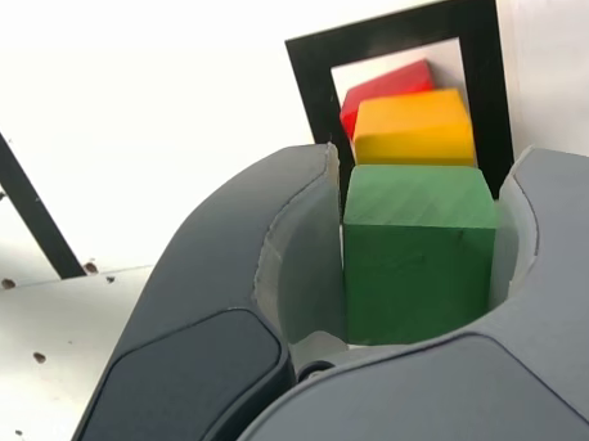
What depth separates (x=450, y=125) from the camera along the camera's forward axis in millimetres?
163

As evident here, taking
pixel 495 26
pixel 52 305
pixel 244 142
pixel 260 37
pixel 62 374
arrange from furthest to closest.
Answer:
pixel 62 374, pixel 52 305, pixel 244 142, pixel 260 37, pixel 495 26

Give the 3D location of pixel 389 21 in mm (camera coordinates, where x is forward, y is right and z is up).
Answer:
(222, 43, 91)

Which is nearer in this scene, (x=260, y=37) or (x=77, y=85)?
(x=260, y=37)

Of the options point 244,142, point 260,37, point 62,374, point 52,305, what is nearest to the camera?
point 260,37

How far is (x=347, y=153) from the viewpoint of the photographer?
258 millimetres

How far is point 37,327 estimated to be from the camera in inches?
14.47

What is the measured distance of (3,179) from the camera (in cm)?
30.5

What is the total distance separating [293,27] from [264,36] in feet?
0.049

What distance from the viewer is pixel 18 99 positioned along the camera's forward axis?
0.906 feet

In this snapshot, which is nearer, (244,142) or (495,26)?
(495,26)

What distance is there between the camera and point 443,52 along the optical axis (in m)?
0.224

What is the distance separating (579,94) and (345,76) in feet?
0.364

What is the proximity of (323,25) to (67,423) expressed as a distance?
1.217 ft

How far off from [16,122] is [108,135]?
5.3cm

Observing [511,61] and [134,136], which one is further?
[134,136]

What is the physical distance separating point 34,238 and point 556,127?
308 mm

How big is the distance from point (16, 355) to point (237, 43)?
29.3cm

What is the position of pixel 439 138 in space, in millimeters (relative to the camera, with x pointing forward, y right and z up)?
(164, 49, 28)

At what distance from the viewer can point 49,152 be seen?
0.952ft

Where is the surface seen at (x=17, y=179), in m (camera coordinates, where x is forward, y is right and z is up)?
(0.304, -0.161, 0.024)

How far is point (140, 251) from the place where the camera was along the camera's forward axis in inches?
12.44

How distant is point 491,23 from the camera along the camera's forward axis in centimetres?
21.4
